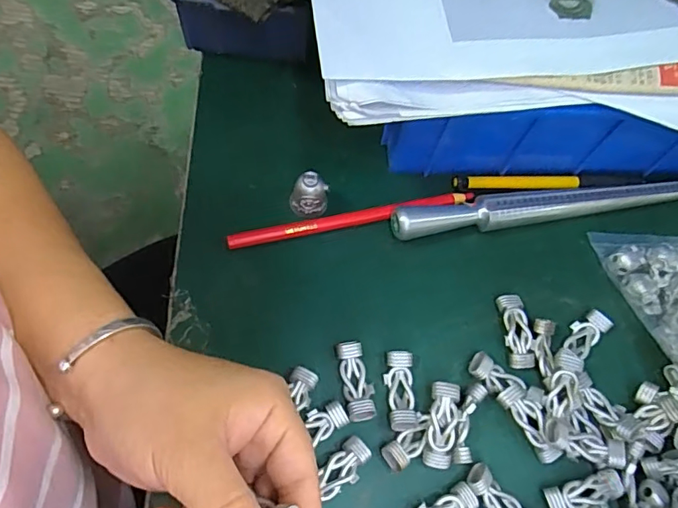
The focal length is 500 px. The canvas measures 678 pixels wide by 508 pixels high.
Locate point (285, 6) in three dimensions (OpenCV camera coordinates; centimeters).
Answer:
(-3.6, -16.6, 33.8)

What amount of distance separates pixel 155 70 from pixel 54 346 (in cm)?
134.2

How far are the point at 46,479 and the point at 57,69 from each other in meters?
1.425

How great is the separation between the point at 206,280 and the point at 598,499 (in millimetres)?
257

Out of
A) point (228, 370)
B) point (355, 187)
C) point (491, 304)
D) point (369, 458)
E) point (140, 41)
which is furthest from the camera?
point (140, 41)

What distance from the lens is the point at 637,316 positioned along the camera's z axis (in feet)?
1.084

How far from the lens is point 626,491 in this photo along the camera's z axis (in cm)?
27.8

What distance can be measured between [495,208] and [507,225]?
0.017 meters

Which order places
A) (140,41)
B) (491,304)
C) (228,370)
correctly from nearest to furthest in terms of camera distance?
(228,370)
(491,304)
(140,41)

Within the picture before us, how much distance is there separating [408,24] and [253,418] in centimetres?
22.3

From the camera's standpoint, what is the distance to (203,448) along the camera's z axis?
192 mm

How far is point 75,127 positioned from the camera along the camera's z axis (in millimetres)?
1281

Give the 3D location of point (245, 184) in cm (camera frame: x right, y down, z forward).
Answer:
(-6.4, -4.8, 34.4)

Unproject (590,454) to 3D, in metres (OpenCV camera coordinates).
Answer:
(0.140, 0.112, 0.281)

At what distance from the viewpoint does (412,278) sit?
32.6 cm

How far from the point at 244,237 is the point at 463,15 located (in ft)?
0.601

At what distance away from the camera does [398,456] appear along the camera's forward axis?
0.899 feet

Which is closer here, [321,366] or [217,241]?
[321,366]

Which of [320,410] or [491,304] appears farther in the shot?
[491,304]

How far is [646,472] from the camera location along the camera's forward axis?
0.284 meters

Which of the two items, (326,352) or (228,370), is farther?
(326,352)

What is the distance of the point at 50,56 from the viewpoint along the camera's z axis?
136.3 cm

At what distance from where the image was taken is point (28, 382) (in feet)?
0.662
